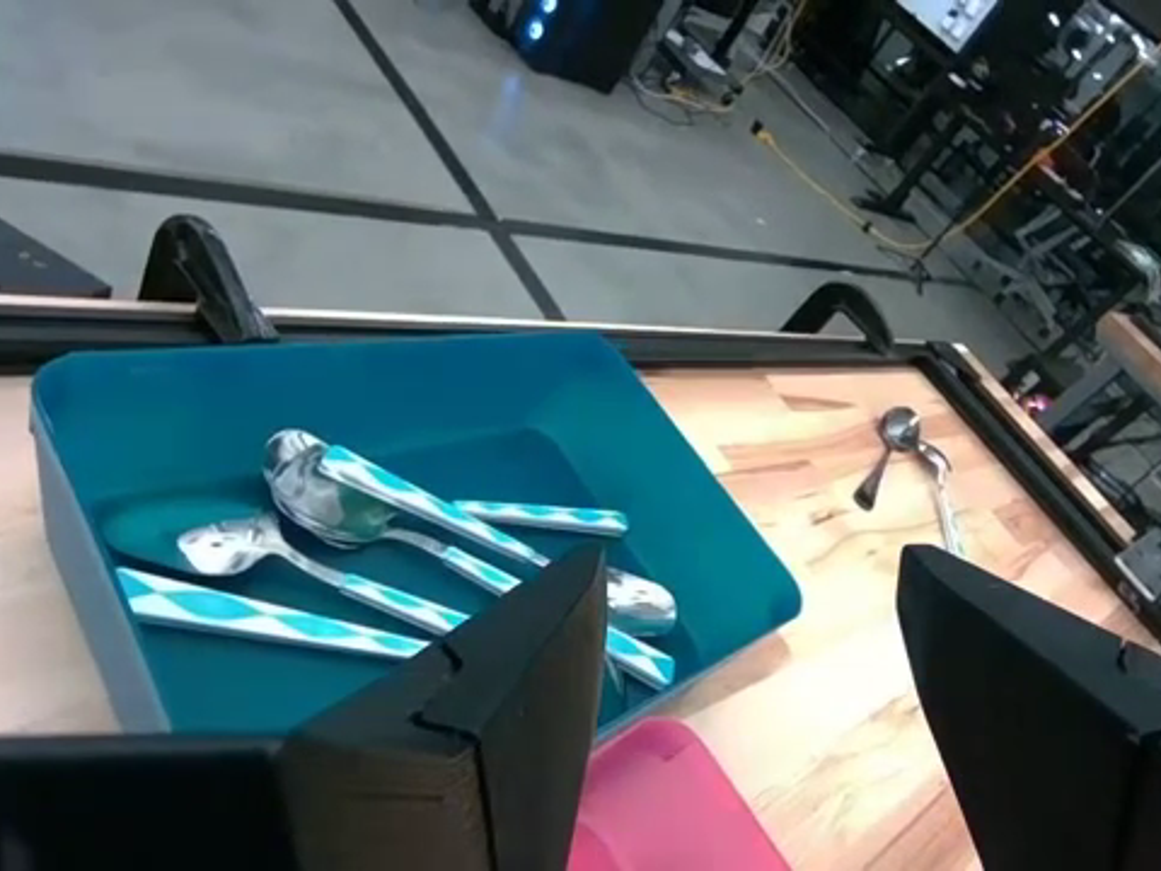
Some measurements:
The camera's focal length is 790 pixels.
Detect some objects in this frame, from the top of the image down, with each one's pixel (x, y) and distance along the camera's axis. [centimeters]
teal plastic bin: [538, 417]; 43.1 cm
metal spoon: [898, 431]; 69.9 cm
blue checkered handle utensil: [337, 463]; 32.0 cm
metal spoon: [344, 516]; 32.1 cm
blue checkered handle utensil: [596, 521]; 40.5 cm
metal spoon: [233, 548]; 29.1 cm
blue checkered handle utensil: [160, 601]; 26.3 cm
blue checkered handle utensil: [639, 659]; 36.3 cm
pink plastic container: [654, 799]; 33.0 cm

